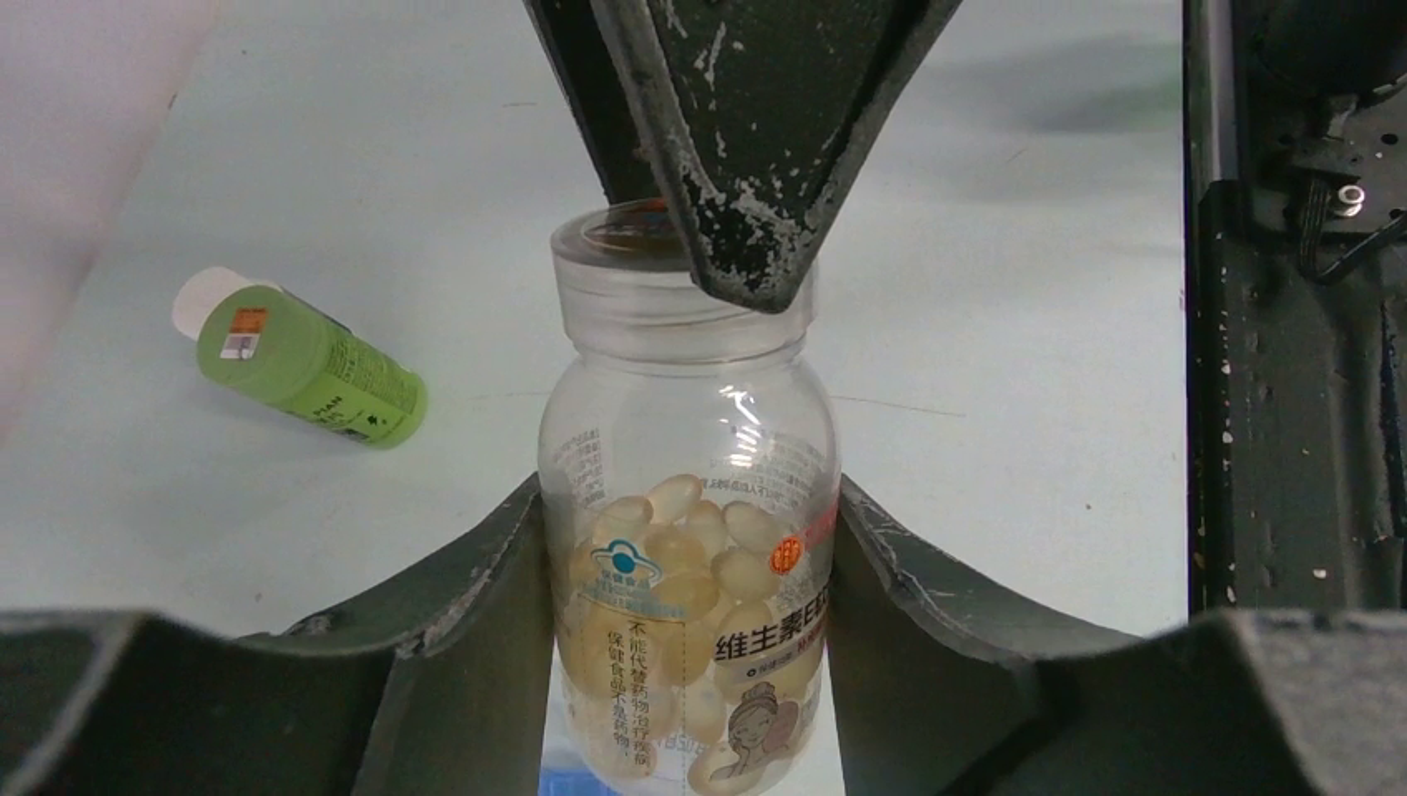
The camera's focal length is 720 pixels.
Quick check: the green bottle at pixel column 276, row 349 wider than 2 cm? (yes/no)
yes
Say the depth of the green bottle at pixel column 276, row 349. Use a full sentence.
The camera is separated from the green bottle at pixel column 276, row 349 by 31.3 cm.
